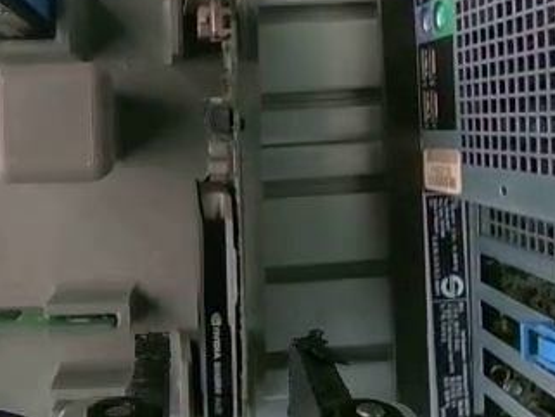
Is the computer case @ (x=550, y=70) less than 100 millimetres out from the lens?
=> no
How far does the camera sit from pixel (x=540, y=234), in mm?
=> Depth: 224 millimetres.
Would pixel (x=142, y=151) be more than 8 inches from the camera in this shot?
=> yes
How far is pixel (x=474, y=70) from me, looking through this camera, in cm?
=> Looks like 24.9 centimetres.
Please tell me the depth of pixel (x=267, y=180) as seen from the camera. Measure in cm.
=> 31.5 centimetres.
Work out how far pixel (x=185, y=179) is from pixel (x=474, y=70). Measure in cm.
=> Roughly 13.0 centimetres.
